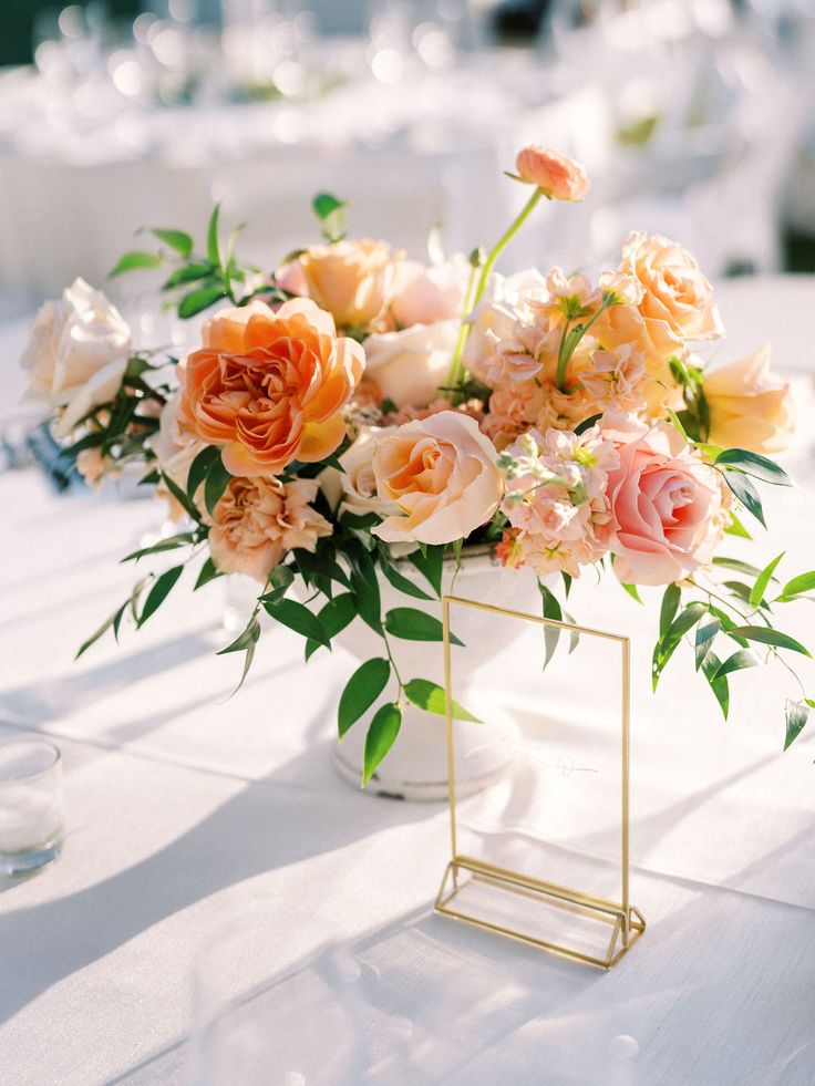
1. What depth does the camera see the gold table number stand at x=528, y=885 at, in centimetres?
roughly 102.2 cm
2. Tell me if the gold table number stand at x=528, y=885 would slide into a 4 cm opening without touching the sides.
no
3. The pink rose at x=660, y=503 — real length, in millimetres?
roughly 75 mm
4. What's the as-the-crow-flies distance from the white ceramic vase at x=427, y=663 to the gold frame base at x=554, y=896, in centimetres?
roughly 15.6 cm
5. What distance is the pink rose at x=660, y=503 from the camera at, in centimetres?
roughly 89.7 cm
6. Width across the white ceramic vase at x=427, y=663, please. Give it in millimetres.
roughly 109 mm
